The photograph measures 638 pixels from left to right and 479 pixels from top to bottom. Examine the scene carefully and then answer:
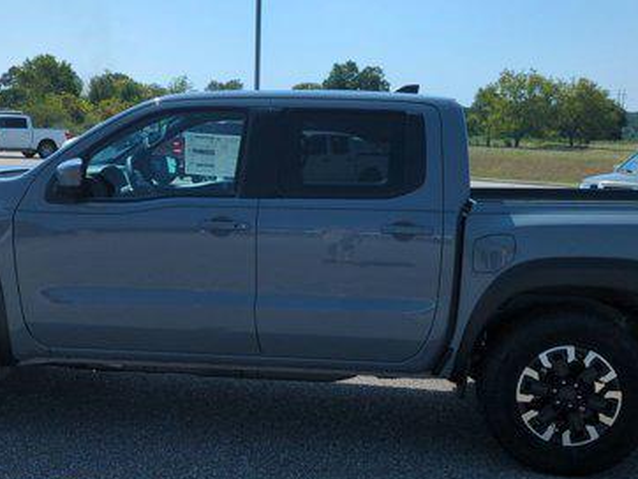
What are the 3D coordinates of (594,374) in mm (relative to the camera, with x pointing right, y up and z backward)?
(1356, -664, -4552)

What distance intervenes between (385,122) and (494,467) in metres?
1.87

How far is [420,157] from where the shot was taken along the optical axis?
4711 mm

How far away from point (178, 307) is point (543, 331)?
6.03 feet

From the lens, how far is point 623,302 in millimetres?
4757

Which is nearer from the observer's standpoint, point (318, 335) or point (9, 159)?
point (318, 335)

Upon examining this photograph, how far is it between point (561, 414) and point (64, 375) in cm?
326

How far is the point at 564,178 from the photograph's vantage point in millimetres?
42031

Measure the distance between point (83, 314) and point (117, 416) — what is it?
0.81 metres

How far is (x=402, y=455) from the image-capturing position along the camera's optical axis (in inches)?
189

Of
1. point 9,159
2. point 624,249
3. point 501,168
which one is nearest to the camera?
point 624,249

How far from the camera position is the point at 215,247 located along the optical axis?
4628mm

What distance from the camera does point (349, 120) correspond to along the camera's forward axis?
188 inches

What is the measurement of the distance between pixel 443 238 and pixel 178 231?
1341 millimetres

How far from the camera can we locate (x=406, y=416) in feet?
18.0

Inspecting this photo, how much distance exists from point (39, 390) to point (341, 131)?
2.59m

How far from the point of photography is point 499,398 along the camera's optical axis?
15.1 ft

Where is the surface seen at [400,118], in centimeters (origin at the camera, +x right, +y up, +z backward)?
(43, 63, -479)

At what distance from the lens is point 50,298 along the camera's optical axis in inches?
187

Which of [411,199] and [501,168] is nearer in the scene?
[411,199]

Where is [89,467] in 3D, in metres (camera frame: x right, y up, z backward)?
(-1.13, -1.12, -4.41)

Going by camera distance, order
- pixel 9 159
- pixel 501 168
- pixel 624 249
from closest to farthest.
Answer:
pixel 624 249, pixel 9 159, pixel 501 168
